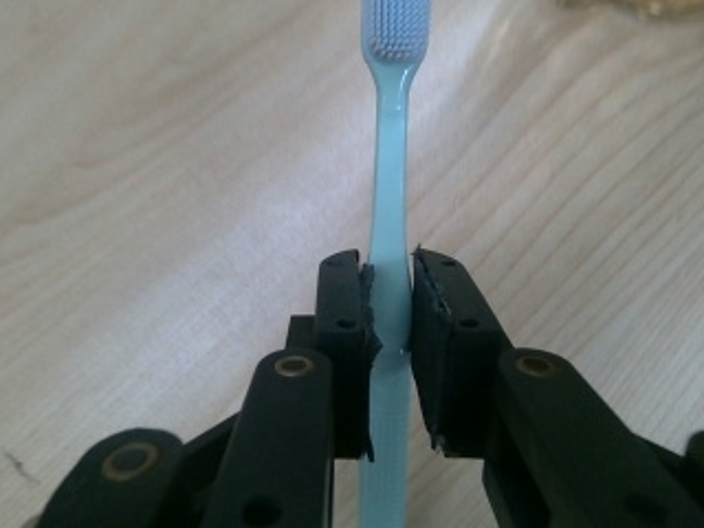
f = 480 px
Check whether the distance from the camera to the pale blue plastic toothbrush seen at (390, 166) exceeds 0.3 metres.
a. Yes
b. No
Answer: b.
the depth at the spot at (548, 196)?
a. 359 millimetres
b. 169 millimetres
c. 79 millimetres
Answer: b.
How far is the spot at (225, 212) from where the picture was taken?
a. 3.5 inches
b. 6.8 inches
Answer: b.
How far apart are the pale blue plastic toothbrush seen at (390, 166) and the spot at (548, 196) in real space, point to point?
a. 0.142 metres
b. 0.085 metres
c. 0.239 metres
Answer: b.
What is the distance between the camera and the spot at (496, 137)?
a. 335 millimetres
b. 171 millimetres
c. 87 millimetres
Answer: b.
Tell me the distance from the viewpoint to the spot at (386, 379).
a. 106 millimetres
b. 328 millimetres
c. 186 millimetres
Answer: a.
